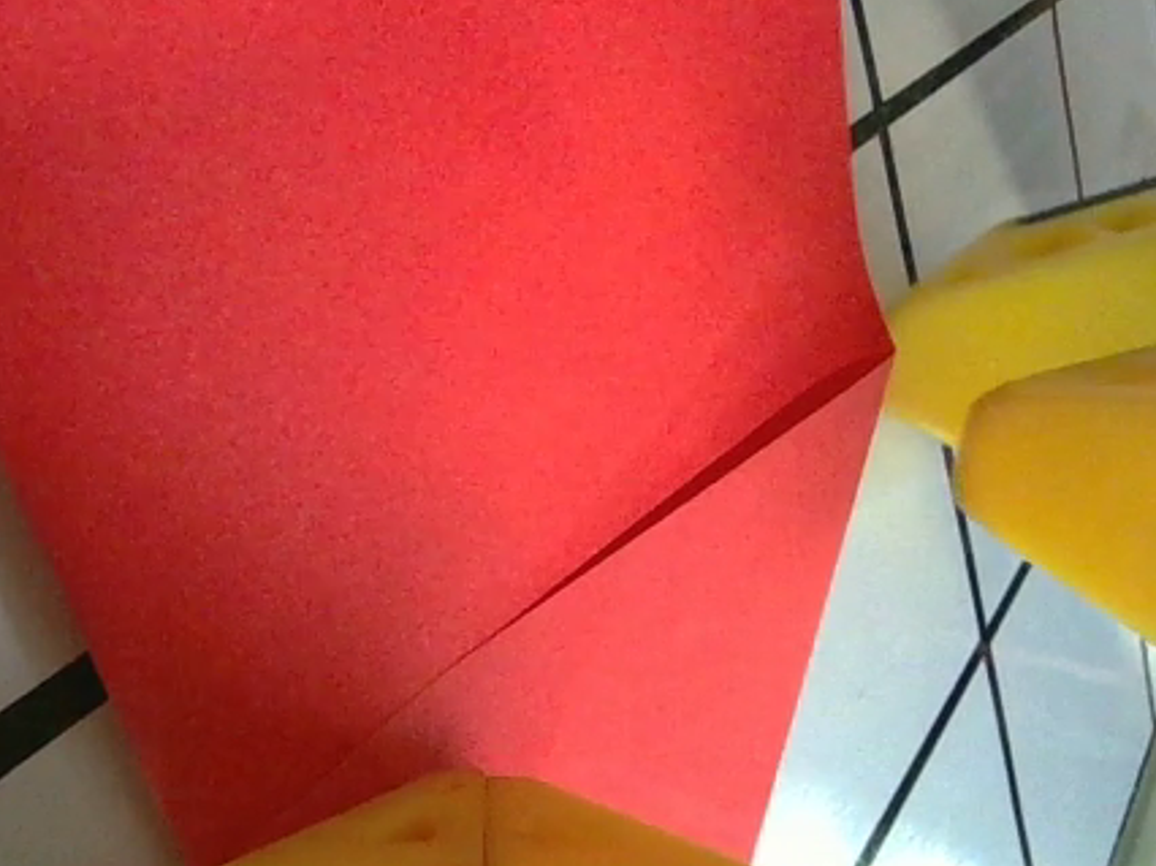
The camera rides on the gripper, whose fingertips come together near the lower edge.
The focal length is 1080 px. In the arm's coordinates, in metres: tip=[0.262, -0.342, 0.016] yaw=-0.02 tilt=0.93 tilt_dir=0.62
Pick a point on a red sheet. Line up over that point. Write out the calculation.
Red sheet: pixel (354, 150)
Going straight down, the gripper lands at: (431, 817)
Offset right in the image ≈ -0.012 m
Offset up in the image ≈ 0.058 m
Image right, in the arm's axes = (cos(yaw), sin(yaw)) = (cos(-0.02), sin(-0.02)) = (1.000, -0.020)
Image up, in the arm's axes = (-sin(yaw), cos(yaw)) = (0.020, 1.000)
Move = offset right × image right + offset up × image up = -0.012 × (1.000, -0.020) + 0.058 × (0.020, 1.000) = (-0.011, 0.058) m
Target = tip + move = (0.262, -0.342) + (-0.011, 0.058) = (0.251, -0.284) m
Distance to move = √((-0.011)² + 0.058²) = 0.059 m
Lined up to begin with (within 0.02 m)? 0.059 ≥ 0.02, so no
